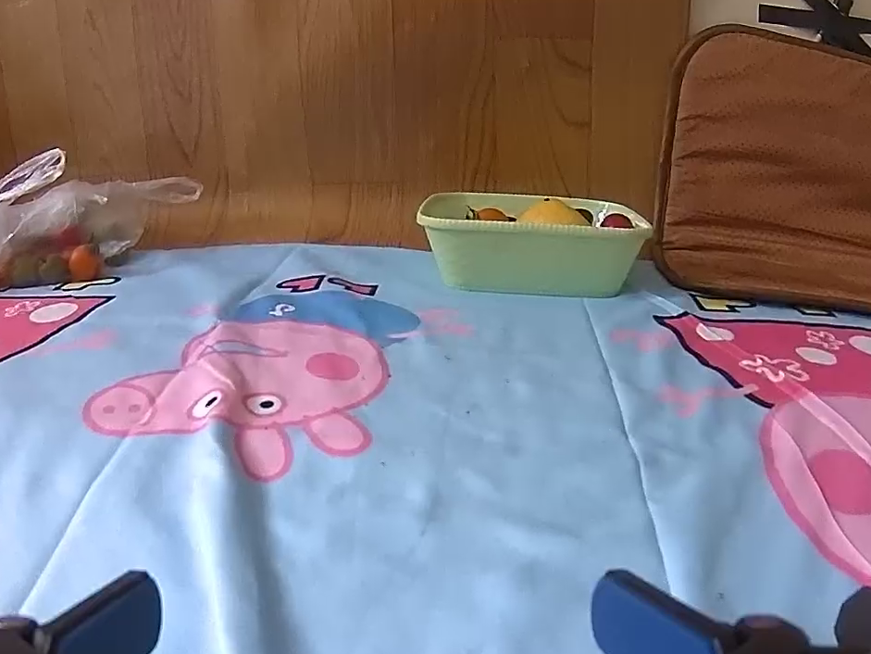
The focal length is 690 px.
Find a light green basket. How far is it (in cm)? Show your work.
Pixel: (525, 258)
Edges: (427, 237), (639, 251)
Apparent span = √((639 - 427)² + (251 - 237)²) = 212 px
True span ≈ 15.2 cm
Distance = focal length × true span / apparent span = 690 × 15.2 / 212 = 49.5 cm
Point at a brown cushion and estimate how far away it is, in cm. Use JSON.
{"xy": [823, 175], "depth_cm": 53.5}
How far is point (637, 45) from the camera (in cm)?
52.6
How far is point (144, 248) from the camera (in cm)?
63.4
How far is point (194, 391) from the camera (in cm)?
35.1
